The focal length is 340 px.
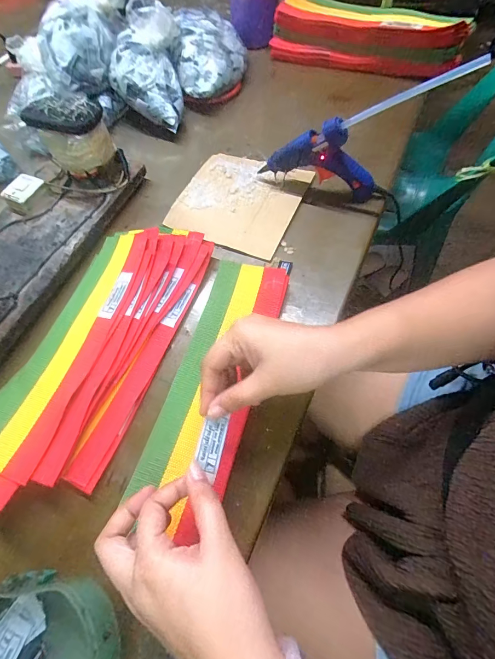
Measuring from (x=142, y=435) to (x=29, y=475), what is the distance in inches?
3.89

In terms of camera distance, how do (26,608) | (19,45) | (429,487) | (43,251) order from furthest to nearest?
(19,45)
(43,251)
(429,487)
(26,608)

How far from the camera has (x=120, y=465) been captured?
33.1cm

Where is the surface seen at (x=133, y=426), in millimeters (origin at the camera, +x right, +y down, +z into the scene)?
(-114, 93, 342)

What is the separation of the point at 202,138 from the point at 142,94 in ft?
0.440

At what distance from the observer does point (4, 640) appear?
0.894ft

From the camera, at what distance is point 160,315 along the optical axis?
38.2 centimetres

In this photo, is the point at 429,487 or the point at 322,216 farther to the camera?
the point at 322,216

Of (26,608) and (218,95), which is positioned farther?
(218,95)

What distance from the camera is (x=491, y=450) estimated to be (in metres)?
0.289

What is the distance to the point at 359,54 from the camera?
547 mm

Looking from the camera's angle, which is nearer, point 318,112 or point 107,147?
point 107,147

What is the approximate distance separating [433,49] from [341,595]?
0.729m

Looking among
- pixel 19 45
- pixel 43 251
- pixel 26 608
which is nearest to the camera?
pixel 26 608

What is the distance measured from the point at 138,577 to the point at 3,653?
6.74 inches

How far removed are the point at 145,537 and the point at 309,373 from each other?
149mm

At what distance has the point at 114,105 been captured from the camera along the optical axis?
57.2 cm

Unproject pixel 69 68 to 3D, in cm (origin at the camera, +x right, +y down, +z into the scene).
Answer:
(-27.7, -40.8, 48.7)

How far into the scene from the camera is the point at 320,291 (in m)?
0.392

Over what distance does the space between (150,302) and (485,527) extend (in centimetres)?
34.8

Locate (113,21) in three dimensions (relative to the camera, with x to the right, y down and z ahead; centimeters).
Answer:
(-23.1, -53.1, 53.5)

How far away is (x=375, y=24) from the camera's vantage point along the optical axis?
505 millimetres

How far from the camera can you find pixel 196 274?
397 millimetres
